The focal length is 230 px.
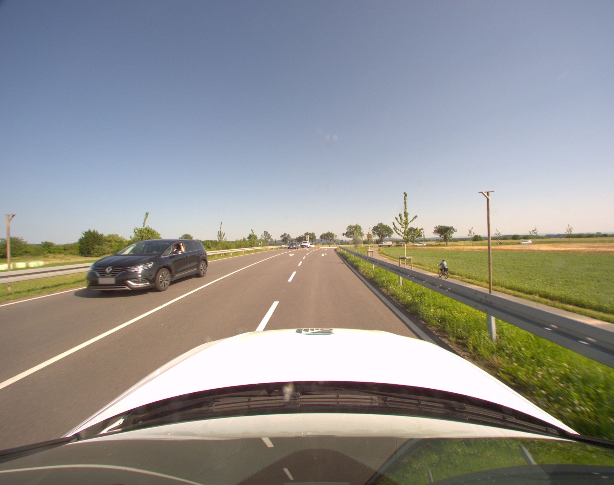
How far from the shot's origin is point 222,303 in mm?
5789

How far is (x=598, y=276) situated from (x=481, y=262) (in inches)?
524

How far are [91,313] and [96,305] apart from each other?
0.74 meters

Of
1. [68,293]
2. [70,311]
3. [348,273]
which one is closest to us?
[70,311]

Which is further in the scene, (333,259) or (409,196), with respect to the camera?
(333,259)

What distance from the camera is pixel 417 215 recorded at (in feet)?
48.4

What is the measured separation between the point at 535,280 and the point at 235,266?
21.7 m

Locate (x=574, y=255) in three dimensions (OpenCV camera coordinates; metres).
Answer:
(40.53, 2.14, 35.41)

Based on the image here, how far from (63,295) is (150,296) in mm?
2772

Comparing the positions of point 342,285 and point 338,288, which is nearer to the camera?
point 338,288

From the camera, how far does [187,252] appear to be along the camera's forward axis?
9.47 meters

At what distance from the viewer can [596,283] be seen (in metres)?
15.4

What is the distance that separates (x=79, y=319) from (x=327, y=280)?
22.7ft

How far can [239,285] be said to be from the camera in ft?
26.5

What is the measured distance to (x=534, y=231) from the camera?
7576 centimetres

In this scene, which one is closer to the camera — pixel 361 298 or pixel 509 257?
pixel 361 298

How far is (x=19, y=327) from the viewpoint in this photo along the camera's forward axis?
4.20m

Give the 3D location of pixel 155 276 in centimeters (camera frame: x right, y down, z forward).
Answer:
(-494, 109, 726)

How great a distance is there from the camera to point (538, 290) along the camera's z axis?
553 inches

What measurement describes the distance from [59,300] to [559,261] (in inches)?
1706

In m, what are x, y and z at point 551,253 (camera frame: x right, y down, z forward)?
(39.59, 2.05, 37.81)

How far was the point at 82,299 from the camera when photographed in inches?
249

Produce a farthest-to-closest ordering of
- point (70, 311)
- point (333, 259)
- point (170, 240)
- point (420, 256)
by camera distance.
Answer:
point (420, 256), point (333, 259), point (170, 240), point (70, 311)
